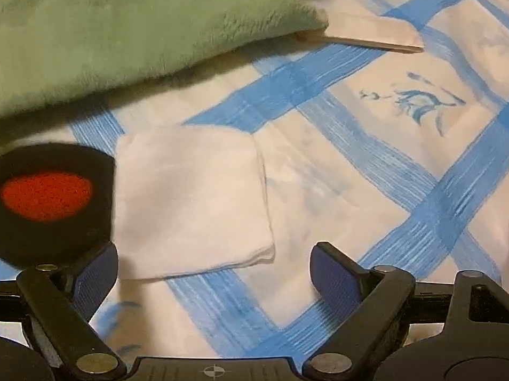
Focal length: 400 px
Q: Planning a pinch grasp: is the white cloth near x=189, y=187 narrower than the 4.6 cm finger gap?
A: nope
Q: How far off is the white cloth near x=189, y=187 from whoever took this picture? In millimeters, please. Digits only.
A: 195
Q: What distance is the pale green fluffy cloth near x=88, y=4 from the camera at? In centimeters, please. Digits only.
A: 22.2
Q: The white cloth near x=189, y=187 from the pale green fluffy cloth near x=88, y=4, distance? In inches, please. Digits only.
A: 5.0
